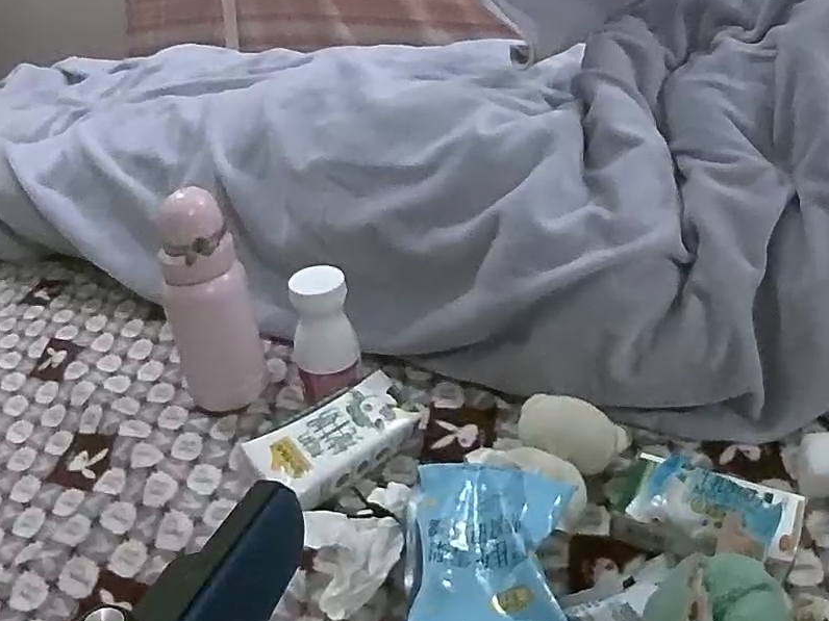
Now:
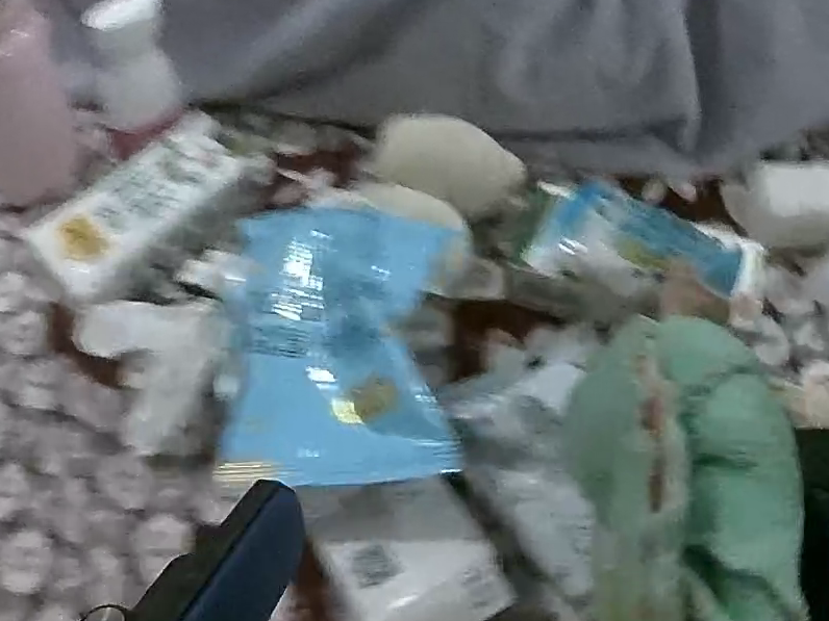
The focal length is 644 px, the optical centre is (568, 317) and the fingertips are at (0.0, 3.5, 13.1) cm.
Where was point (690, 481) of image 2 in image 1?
out of view
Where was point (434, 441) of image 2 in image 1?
out of view
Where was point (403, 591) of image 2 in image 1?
out of view
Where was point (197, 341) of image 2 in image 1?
[381, 546]
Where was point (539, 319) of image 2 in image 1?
[635, 552]
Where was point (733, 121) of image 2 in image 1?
[791, 394]
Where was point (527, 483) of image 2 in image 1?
out of view
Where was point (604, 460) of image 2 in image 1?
out of view
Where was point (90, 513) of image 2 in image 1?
out of view
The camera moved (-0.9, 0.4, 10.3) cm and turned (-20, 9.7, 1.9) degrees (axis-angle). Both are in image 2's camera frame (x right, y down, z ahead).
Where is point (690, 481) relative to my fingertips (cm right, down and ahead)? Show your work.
Match in image 1: out of view, so can't triangulate
Depth by eye: about 13.3 cm
Right of the camera = (x - centre x) * depth / focal length = (690 - 568) * 13.3 / 644 = 2.5 cm
Down from the camera = (y - centre y) * depth / focal length = (481 - 317) * 13.3 / 644 = 3.4 cm
From the fingertips = (right, down, depth) - fingertips = (2.5, 3.4, 13.3) - (0.0, 3.5, 13.1) = (2.5, -0.1, 0.2) cm
Would the fingertips close on that exact spot? maybe
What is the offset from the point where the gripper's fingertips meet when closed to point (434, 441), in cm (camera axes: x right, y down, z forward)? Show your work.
Match in image 1: out of view, so can't triangulate
Depth by eye: about 17.8 cm
Right of the camera = (x - centre x) * depth / focal length = (434 - 568) * 17.8 / 644 = -3.7 cm
Down from the camera = (y - centre y) * depth / focal length = (441 - 317) * 17.8 / 644 = 3.4 cm
From the fingertips = (right, down, depth) - fingertips = (-3.7, 3.4, 17.8) - (0.0, 3.5, 13.1) = (-3.7, -0.1, 4.7) cm
Would the fingertips close on that exact spot? no
